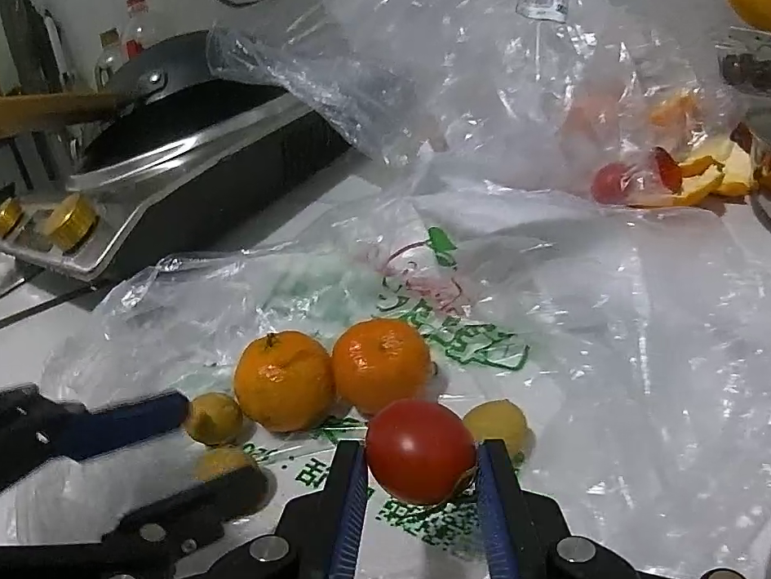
Input: Planning a pinch grasp: is the red tomato at (419,445) narrower than the 2.2 inches finger gap? Yes or no?
Output: Yes
